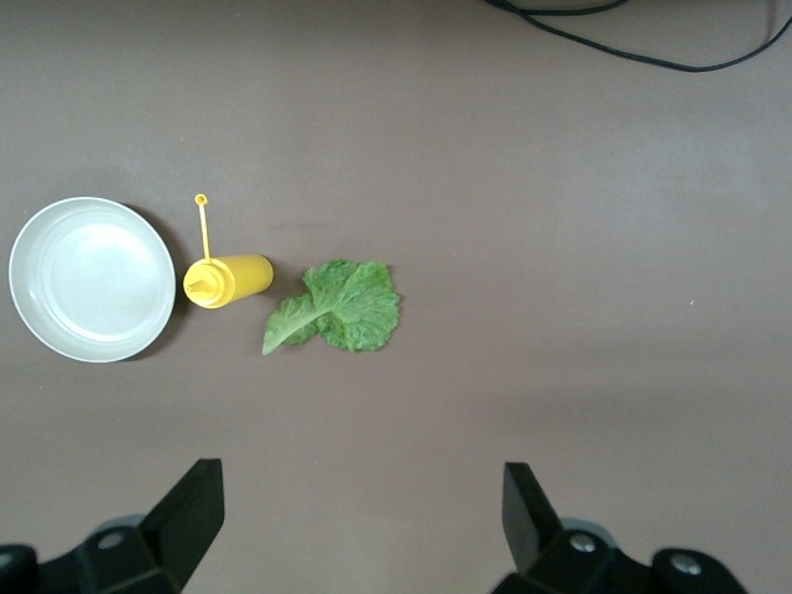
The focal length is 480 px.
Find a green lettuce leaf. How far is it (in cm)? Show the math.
Position in the image: (340, 307)
Endpoints: (277, 308), (399, 304)
Apparent size = sqrt((399 - 277)**2 + (308 - 304)**2) = 122 px
Actual size ~ 14.5 cm
Depth = focal length * actual size / apparent size = 480 * 14.5 / 122 = 57.0 cm
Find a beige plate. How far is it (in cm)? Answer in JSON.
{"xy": [92, 281], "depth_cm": 58.2}
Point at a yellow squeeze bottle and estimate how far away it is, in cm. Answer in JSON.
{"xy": [229, 281], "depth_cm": 44.7}
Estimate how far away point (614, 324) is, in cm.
58.7
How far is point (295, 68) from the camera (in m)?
0.557
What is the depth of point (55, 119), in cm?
56.7
